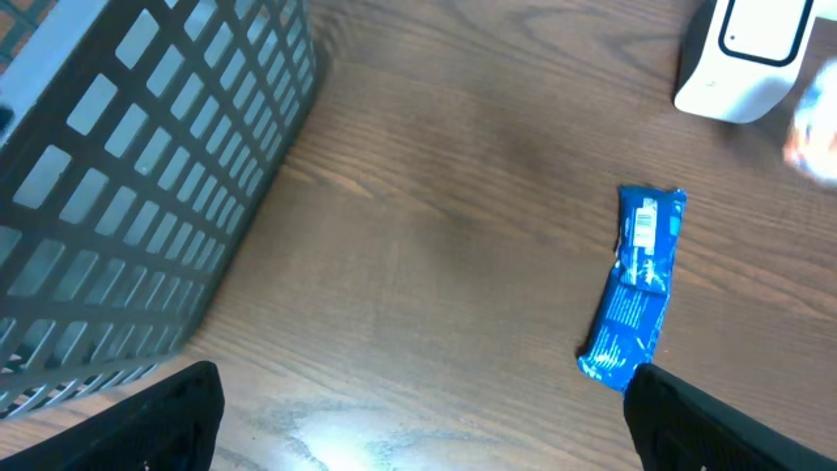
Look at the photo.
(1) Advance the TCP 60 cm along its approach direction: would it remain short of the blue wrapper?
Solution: No
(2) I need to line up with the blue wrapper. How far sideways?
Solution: Right: 19.2 cm
